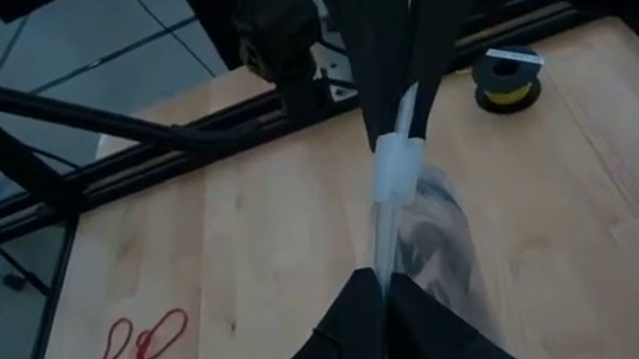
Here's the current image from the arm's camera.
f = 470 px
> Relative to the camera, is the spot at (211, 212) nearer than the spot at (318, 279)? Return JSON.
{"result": false}
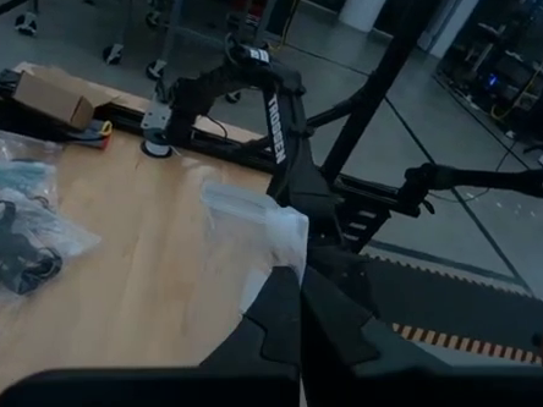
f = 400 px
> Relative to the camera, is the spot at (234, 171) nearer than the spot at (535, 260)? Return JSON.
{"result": true}
